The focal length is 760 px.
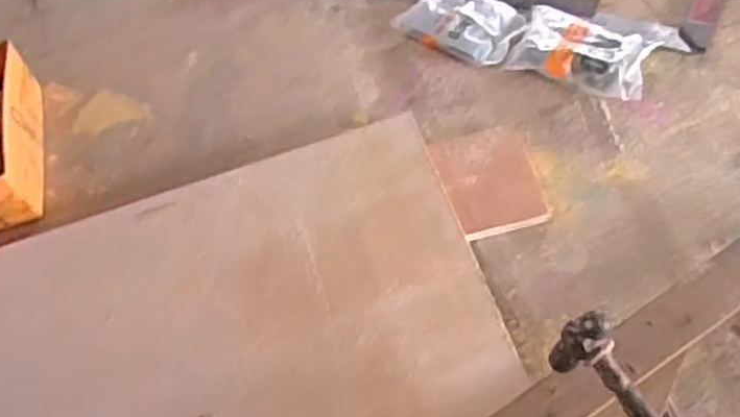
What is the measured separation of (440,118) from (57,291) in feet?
1.520

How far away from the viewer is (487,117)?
0.914 m

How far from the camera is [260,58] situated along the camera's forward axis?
1.047 metres

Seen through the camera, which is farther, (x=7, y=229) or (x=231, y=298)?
(x=7, y=229)

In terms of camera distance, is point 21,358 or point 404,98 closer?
point 21,358

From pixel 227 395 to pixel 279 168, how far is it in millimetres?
288

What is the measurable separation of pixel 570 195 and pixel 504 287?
0.454 feet

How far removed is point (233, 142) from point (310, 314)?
0.309 m

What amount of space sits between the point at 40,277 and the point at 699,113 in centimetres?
74.8

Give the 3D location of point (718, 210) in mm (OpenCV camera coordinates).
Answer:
(371, 1, 777)

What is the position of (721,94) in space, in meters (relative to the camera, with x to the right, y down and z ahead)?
(0.420, -0.137, 0.880)

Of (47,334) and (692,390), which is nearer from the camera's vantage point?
(692,390)

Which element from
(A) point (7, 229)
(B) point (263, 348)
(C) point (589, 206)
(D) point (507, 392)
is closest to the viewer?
(D) point (507, 392)

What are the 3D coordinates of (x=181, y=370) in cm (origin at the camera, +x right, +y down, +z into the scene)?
(-17.8, 15.6, 74.0)

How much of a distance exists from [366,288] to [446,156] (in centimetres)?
19.8

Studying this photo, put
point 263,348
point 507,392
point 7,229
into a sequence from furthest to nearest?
point 7,229
point 263,348
point 507,392

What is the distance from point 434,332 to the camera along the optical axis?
0.712 metres

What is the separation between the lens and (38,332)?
78.2 centimetres

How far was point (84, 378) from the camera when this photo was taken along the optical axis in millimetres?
750

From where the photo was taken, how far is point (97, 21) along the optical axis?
1175 mm

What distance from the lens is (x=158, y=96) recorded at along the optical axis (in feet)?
3.388

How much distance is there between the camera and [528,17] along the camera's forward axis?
976 mm

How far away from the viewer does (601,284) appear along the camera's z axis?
0.753 m
